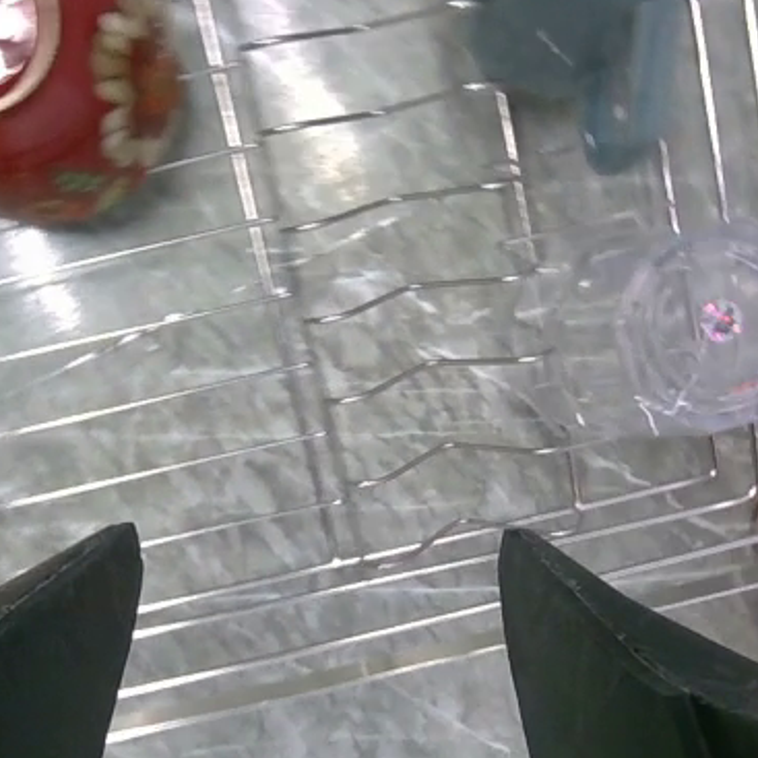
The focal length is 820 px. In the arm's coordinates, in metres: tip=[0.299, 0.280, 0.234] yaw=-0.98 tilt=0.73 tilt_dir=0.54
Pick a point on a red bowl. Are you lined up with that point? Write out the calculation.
Red bowl: at (23, 77)
Spot straight below the gripper: (318, 414)
Gap right in the picture ~ -0.092 m
Gap up in the picture ~ 0.118 m
Picture right, in the arm's axes = (cos(yaw), sin(yaw)) = (cos(-0.98), sin(-0.98)) = (0.557, -0.830)
Picture up, in the arm's axes = (-sin(yaw), cos(yaw)) = (0.830, 0.557)
Move = gap right * picture right + gap up * picture up = -0.092 * (0.557, -0.830) + 0.118 * (0.830, 0.557) = (0.047, 0.142) m
Goal = tip + move = (0.299, 0.280) + (0.047, 0.142) = (0.346, 0.422) m
Distance to move = sqrt(0.047**2 + 0.142**2) = 0.150 m
Lined up (within 0.02 m)? 0.150 >= 0.02, so no
